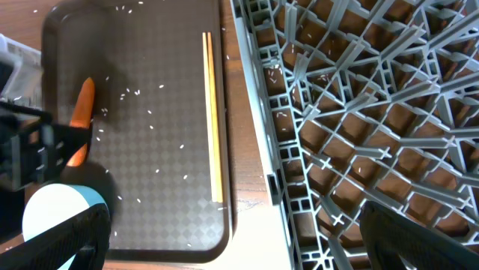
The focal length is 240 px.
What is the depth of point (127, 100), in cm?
37.2
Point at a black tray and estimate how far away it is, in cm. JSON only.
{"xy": [137, 48], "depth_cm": 37.3}
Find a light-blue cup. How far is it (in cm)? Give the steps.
Pixel: (60, 201)
Edge pixels: (22, 219), (91, 188)
Apparent size = sqrt((91 - 22)^2 + (219 - 188)^2) = 76 px
True size ≈ 10.3 cm
Distance = focal length * true size / apparent size = 240 * 10.3 / 76 = 32.5 cm
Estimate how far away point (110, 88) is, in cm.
37.9
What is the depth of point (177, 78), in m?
0.36
